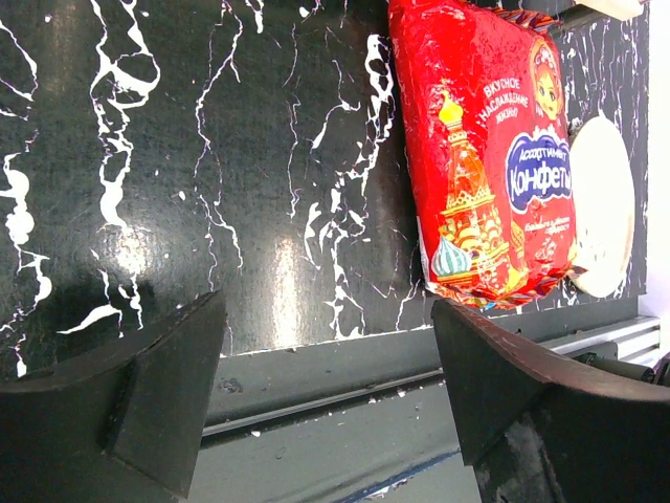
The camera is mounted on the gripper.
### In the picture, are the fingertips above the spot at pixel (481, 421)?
yes

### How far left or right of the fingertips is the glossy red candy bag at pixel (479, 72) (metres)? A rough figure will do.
0.09 metres right

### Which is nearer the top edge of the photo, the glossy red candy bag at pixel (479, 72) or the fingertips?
the glossy red candy bag at pixel (479, 72)

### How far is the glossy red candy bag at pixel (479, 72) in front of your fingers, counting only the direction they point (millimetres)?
182 millimetres

